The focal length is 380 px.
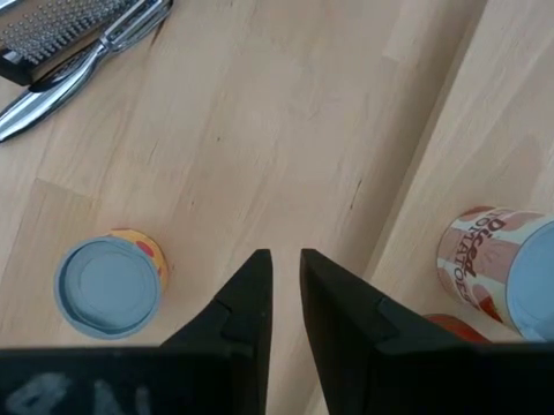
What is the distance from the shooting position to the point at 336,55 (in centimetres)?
25.6

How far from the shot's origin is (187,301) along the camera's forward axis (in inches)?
10.22

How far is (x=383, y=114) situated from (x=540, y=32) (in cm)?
9.5

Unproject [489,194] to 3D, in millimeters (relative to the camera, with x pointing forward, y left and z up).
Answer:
(233, -127, 8)

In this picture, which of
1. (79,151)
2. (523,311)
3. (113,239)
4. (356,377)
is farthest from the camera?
(79,151)

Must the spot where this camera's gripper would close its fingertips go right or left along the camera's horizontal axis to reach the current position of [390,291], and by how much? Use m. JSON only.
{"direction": "right", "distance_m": 0.065}

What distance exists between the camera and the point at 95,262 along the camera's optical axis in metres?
0.224

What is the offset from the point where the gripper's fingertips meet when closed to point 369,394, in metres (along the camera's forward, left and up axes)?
(-0.048, -0.012, -0.012)

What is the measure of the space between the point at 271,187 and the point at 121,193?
102 mm

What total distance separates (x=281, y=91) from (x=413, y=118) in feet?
0.309

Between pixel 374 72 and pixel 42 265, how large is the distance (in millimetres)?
262

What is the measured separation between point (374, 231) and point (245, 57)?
14.9 centimetres

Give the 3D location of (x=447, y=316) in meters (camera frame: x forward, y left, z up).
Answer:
(0.233, -0.102, -0.066)

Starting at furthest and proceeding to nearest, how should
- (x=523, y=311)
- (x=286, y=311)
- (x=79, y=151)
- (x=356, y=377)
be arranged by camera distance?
(x=286, y=311), (x=79, y=151), (x=523, y=311), (x=356, y=377)

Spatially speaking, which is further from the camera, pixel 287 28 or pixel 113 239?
pixel 287 28

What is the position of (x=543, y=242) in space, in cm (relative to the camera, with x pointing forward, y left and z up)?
(18.2, -12.3, -1.6)

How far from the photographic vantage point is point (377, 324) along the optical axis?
6.5cm

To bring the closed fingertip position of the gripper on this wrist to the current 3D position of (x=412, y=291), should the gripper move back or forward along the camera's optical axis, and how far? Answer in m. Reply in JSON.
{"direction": "forward", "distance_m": 0.122}

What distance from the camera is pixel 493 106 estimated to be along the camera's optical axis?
0.228 m

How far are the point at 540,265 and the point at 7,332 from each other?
321mm

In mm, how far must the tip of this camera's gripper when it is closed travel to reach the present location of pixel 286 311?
169

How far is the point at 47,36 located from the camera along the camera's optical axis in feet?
0.659

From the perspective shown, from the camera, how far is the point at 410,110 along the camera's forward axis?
26.6 centimetres

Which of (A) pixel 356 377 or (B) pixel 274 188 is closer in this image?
(A) pixel 356 377

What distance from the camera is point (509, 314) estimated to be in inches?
6.95

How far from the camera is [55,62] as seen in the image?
0.225 m

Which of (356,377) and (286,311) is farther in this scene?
(286,311)
